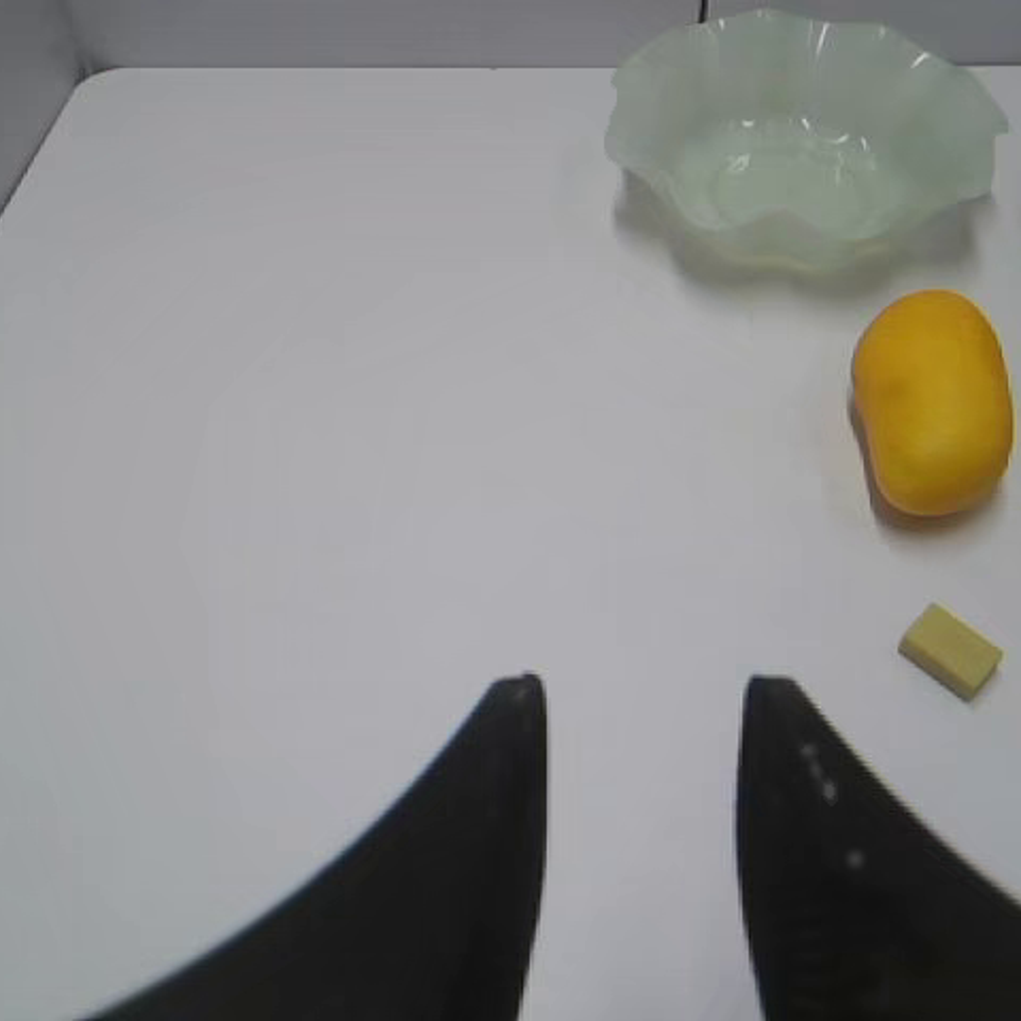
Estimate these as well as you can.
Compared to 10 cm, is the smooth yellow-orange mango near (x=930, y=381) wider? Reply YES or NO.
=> NO
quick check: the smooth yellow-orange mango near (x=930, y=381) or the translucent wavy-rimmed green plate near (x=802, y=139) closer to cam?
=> the smooth yellow-orange mango
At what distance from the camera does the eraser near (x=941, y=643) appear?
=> roughly 39.4 cm
